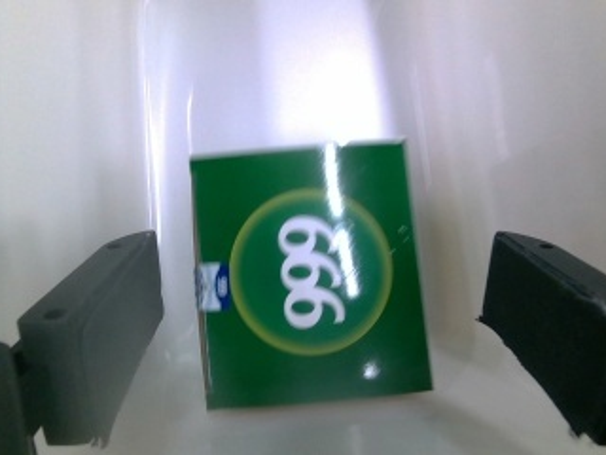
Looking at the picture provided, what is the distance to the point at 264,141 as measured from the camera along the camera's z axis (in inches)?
8.56

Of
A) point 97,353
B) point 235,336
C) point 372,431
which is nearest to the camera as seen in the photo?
point 97,353

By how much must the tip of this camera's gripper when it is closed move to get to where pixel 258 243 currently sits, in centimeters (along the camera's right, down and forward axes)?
(-1.9, -0.3, 2.6)

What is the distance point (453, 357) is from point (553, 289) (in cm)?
14.2

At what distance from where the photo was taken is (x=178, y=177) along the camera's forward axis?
21.5 centimetres

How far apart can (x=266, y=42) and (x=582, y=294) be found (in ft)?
0.655

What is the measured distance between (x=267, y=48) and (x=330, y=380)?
173 millimetres

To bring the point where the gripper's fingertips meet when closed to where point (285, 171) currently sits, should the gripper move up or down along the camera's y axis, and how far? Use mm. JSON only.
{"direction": "up", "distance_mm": 28}

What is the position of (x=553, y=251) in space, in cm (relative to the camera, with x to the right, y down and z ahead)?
(5.2, 0.5, 8.7)

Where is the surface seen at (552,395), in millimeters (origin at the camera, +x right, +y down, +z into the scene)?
(47, 32, 79)

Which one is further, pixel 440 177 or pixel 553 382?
pixel 440 177

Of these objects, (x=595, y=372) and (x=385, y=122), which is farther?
(x=385, y=122)

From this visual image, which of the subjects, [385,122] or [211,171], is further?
[385,122]

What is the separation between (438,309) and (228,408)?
119mm

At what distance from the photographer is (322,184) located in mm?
140

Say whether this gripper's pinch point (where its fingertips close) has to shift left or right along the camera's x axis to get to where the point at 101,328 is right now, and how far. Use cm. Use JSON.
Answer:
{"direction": "left", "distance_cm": 3.9}

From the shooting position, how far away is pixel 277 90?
8.67 inches

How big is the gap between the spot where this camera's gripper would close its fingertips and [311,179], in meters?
0.037

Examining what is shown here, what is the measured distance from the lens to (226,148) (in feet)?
0.712

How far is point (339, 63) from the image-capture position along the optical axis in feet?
0.724

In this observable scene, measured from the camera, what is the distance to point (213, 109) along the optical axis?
219 millimetres

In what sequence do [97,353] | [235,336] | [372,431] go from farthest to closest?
1. [372,431]
2. [235,336]
3. [97,353]

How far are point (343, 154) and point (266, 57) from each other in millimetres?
110

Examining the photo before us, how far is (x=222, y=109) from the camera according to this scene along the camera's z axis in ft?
0.718

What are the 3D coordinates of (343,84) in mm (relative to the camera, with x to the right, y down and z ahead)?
(21, -76, 220)

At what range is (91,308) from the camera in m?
0.067

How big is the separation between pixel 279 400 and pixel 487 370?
123mm
